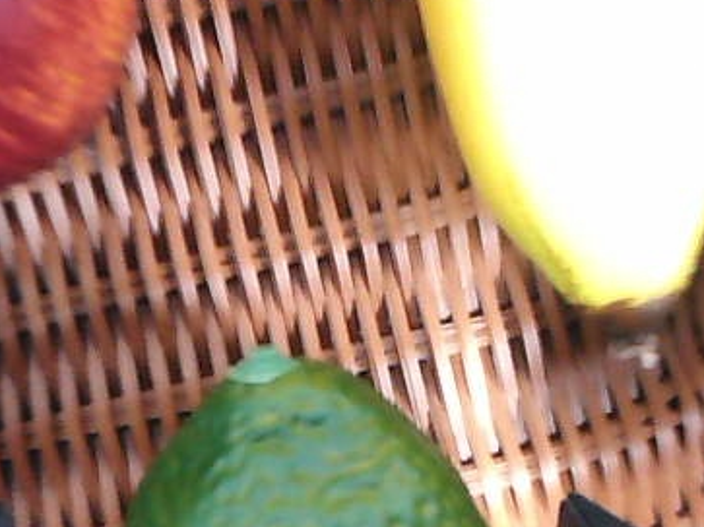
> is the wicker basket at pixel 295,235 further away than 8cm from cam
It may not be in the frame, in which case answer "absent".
yes
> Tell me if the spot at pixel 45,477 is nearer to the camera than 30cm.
yes
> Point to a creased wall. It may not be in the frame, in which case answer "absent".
absent
